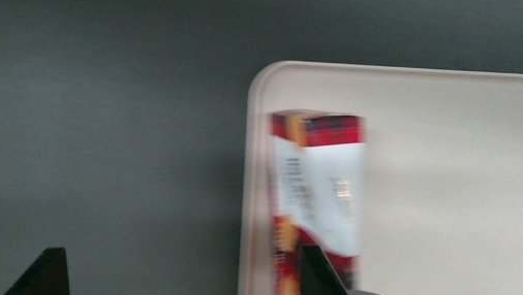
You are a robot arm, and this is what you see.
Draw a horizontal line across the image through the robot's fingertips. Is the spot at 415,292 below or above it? Below.
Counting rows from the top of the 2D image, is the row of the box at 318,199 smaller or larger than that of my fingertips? Smaller.
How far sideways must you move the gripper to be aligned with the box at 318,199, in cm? 8.3 cm right.
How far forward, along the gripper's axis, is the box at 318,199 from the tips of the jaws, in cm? 9.3 cm.
